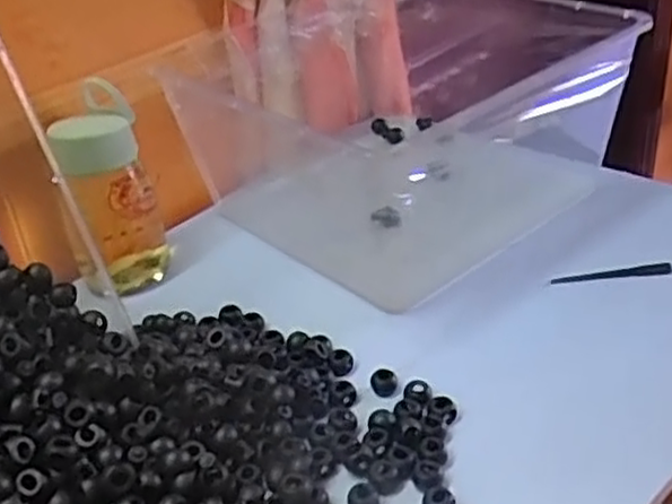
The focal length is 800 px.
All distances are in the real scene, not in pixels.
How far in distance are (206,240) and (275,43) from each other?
0.214 metres

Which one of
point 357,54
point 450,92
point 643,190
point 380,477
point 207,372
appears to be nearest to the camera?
point 380,477

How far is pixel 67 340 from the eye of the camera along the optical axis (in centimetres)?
48.9

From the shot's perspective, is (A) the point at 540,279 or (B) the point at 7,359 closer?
(B) the point at 7,359

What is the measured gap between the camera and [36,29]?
23.82 inches

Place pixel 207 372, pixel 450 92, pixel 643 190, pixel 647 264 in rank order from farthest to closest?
pixel 450 92 → pixel 643 190 → pixel 647 264 → pixel 207 372

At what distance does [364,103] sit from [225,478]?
1.748 feet

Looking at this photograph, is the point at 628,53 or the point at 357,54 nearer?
the point at 628,53

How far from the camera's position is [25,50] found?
23.35 inches

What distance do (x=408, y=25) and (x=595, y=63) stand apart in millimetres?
771

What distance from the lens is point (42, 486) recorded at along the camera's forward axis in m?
0.417

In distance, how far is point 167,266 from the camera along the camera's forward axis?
68.9cm

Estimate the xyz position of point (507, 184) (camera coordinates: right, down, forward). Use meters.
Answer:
(0.147, -0.058, 0.686)

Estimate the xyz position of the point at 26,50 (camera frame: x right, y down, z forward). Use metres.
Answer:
(-0.231, -0.150, 0.593)

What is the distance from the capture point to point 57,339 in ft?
1.597

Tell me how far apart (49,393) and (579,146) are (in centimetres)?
51.2

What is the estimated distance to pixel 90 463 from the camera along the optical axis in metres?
0.426

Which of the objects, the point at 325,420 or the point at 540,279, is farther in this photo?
the point at 540,279

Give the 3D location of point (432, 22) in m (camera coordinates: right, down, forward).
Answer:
(0.152, -0.365, 1.266)

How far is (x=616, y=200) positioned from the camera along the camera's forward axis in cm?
66.2

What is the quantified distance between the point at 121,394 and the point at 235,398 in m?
0.067

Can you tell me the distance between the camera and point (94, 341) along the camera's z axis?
1.630 ft

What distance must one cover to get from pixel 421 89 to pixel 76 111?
80.0cm
